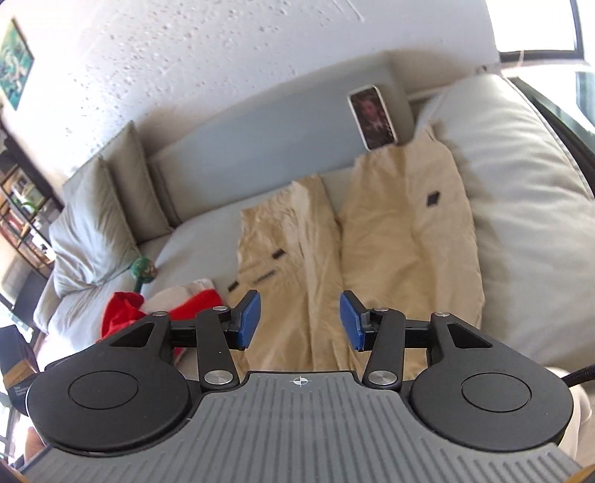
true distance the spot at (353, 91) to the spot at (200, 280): 616 mm.
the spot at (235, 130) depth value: 773 mm.
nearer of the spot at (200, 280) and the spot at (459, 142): The spot at (459, 142).
